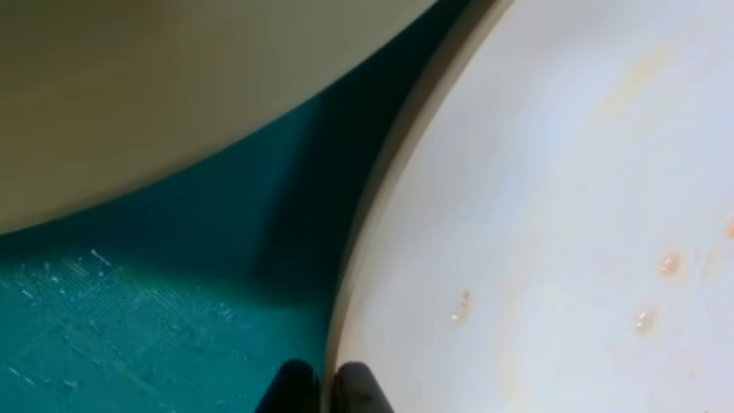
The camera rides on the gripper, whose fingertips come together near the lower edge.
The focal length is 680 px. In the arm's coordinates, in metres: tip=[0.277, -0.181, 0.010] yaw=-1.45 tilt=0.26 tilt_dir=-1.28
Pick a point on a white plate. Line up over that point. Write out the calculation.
White plate: at (660, 318)
Going straight down, the gripper lands at: (292, 321)
Offset right in the image ≈ 0.072 m
Offset up in the image ≈ -0.012 m
Image right, in the arm's axes = (cos(yaw), sin(yaw)) = (cos(-1.45), sin(-1.45)) = (0.121, -0.993)
Image up, in the arm's axes = (-sin(yaw), cos(yaw)) = (0.993, 0.121)
Move = offset right · image right + offset up · image up = 0.072 · (0.121, -0.993) + (-0.012) · (0.993, 0.121) = (-0.003, -0.073) m
Target = tip + move = (0.277, -0.181) + (-0.003, -0.073) = (0.274, -0.254) m
Distance to move = √((-0.003)² + (-0.073)²) = 0.073 m
Lined up to begin with (within 0.02 m)? 0.073 ≥ 0.02, so no
